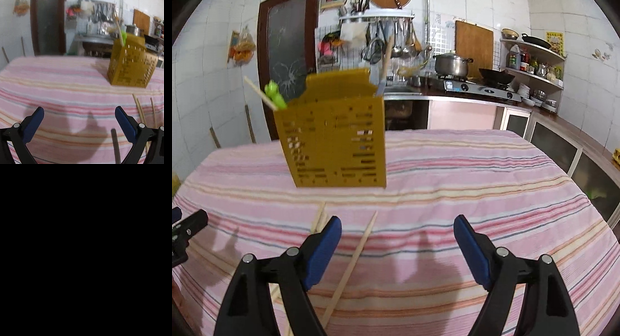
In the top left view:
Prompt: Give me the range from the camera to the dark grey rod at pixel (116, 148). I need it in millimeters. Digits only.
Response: 121

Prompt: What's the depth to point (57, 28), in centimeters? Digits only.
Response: 124.3

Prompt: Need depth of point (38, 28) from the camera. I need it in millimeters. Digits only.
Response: 1203

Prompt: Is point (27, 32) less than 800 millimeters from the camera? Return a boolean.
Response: False

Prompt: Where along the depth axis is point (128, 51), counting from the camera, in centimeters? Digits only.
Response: 19.8

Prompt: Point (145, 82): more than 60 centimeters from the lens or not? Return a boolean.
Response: False

